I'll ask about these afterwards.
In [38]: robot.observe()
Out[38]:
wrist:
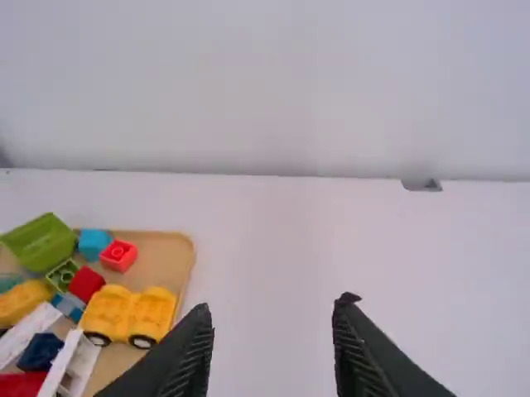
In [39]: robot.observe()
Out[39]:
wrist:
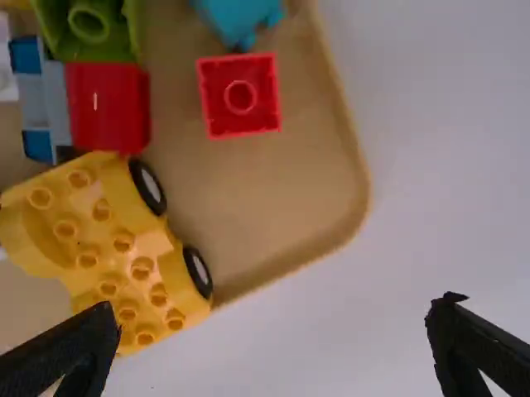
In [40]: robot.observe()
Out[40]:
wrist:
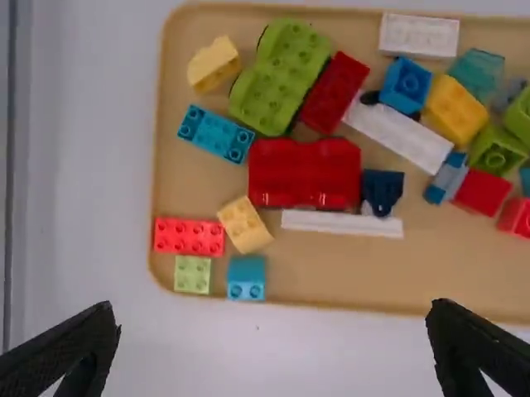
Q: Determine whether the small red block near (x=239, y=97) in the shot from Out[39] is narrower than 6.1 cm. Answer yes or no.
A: Yes
